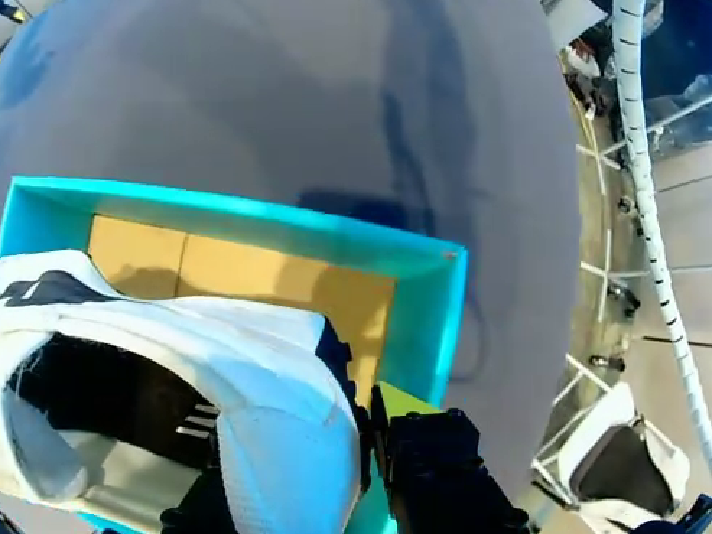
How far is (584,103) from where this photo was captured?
3.966 feet

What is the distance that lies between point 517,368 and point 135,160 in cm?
50.3

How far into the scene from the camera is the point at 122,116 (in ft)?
0.907

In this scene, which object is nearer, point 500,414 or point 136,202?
point 136,202

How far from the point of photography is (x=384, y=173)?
29.6 cm

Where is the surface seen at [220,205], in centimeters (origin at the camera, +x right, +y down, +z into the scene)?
(-6.9, -3.1, 14.3)

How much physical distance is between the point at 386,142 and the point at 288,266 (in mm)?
162

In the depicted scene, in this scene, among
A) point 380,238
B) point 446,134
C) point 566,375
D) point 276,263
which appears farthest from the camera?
point 566,375

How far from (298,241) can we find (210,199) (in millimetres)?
70

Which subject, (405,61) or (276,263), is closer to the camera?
(276,263)

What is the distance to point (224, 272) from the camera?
272mm

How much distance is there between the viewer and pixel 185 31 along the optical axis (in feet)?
0.956

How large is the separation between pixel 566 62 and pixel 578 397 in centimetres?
194.3

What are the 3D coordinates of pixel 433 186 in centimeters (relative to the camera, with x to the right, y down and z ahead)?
(8.0, -8.2, 30.0)

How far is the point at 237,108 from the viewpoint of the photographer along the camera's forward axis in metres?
0.289

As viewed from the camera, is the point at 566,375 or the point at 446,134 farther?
the point at 566,375

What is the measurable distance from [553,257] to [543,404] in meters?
0.180

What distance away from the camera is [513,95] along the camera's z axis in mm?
321

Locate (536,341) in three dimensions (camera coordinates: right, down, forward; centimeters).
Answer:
(20.8, 8.5, 30.0)

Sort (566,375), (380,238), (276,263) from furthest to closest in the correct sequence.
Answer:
(566,375)
(276,263)
(380,238)

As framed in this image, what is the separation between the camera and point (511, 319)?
298 mm

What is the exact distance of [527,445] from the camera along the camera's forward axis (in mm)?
292

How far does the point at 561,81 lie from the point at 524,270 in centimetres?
32.9
